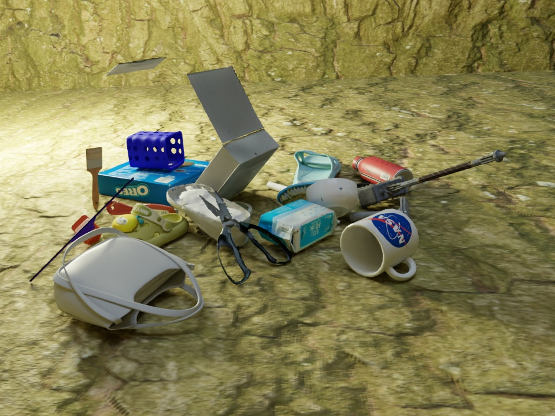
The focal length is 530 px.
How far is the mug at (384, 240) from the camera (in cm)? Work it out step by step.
Opposite edges: (340, 244), (418, 244)
Physical size across the view ≈ 12.8 cm
Size in pixels = 418 - 340 = 78 px
Distance = focal length × physical size / size in pixels = 530 × 12.8 / 78 = 87.0 cm
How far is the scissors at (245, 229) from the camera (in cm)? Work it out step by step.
Opposite edges: (200, 195), (239, 284)
Physical size across the view ≈ 17.2 cm
Size in pixels = √((239 - 200)² + (284 - 195)²) = 97 px
Distance = focal length × physical size / size in pixels = 530 × 17.2 / 97 = 94.0 cm
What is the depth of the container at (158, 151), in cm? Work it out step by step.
Opposite edges: (127, 150), (183, 150)
Physical size across the view ≈ 13.8 cm
Size in pixels = 183 - 127 = 56 px
Distance = focal length × physical size / size in pixels = 530 × 13.8 / 56 = 130.6 cm
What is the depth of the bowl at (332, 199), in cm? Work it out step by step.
Opposite edges: (305, 197), (358, 197)
Physical size across the view ≈ 10.7 cm
Size in pixels = 358 - 305 = 53 px
Distance = focal length × physical size / size in pixels = 530 × 10.7 / 53 = 107.0 cm
